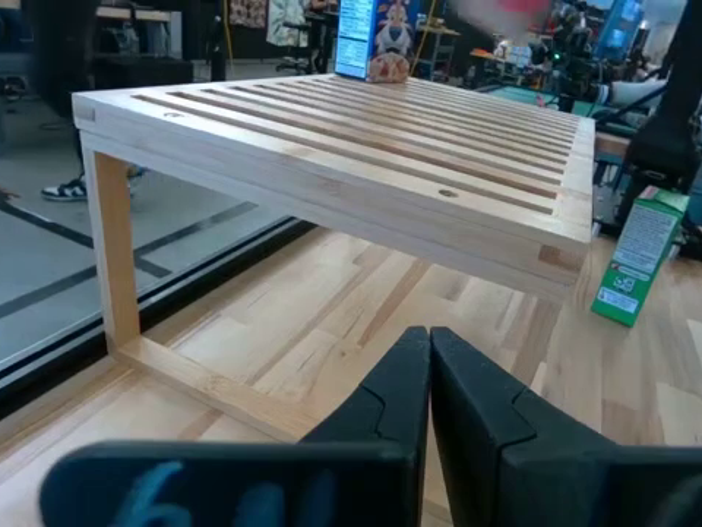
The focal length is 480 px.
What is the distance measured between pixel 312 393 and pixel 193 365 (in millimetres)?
78

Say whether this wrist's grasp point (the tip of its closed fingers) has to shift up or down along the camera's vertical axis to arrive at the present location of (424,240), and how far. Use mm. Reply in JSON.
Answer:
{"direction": "up", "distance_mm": 29}

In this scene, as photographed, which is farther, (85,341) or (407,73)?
(407,73)

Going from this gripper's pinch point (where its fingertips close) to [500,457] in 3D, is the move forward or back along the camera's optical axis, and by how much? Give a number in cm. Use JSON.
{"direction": "back", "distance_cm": 5.0}

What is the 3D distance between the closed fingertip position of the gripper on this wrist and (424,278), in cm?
36.8

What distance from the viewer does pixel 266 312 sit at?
38.8 cm

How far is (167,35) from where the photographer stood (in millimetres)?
3468

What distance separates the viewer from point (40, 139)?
10.496ft

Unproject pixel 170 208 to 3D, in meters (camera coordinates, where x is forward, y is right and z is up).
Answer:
(2.520, -0.923, 0.282)

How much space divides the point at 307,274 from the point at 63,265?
1874mm

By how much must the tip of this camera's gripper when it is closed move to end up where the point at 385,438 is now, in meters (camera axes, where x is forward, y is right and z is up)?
(-0.050, -0.015, -0.002)

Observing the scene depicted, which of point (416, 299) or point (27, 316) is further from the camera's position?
point (27, 316)

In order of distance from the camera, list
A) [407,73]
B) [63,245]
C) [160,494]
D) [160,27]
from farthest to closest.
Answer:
1. [160,27]
2. [63,245]
3. [407,73]
4. [160,494]

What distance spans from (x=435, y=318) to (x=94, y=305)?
1.676 meters

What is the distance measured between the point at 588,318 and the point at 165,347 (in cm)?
37.3

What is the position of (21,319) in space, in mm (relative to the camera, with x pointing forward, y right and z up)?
(1649, -1087, -187)

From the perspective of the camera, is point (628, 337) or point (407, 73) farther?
point (407, 73)

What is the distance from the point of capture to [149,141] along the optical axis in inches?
9.17

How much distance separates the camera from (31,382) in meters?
0.292

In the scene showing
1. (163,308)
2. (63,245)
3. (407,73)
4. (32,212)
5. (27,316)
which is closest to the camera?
(163,308)

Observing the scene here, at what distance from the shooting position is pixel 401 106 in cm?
35.3

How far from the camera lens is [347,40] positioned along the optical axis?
0.428 meters

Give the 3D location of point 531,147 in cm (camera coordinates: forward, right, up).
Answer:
(29.4, 11.6, 7.4)

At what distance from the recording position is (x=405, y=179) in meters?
0.195

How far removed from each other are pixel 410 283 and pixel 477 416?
395 mm

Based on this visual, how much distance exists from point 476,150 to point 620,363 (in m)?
0.246

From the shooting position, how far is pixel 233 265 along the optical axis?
1.433 feet
